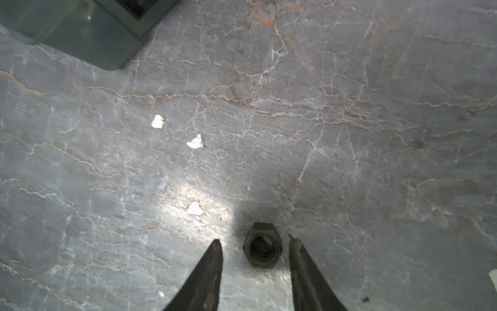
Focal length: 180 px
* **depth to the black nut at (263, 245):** 107 millimeters
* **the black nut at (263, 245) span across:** 22 millimeters
